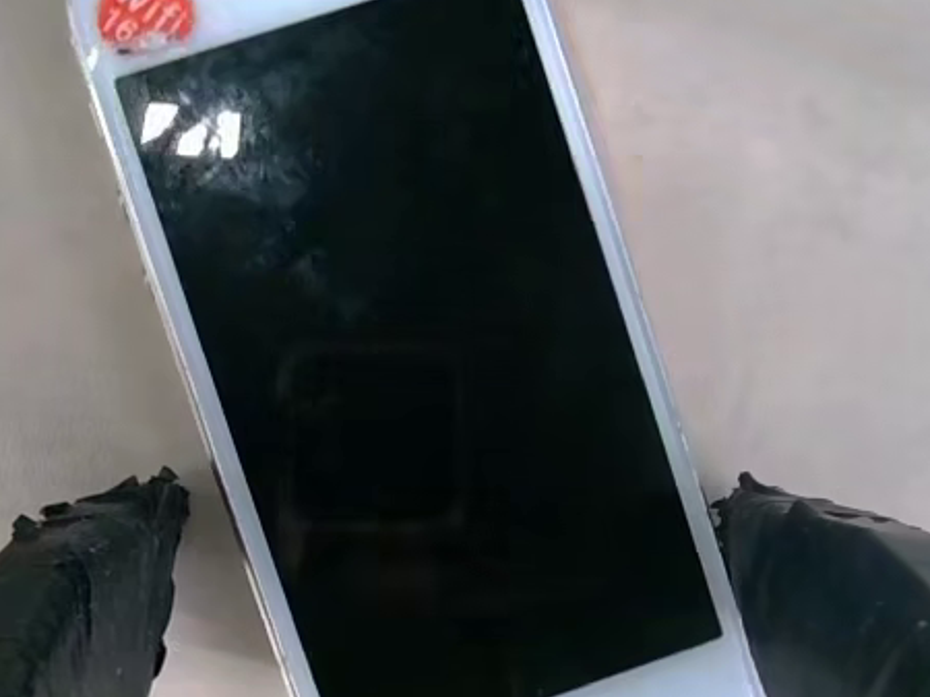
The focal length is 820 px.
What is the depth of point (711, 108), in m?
0.105
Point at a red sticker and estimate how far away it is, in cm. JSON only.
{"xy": [145, 7], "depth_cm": 9.2}
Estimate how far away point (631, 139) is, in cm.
10.4
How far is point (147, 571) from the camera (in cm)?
8.4
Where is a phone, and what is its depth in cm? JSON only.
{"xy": [362, 178], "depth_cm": 9.8}
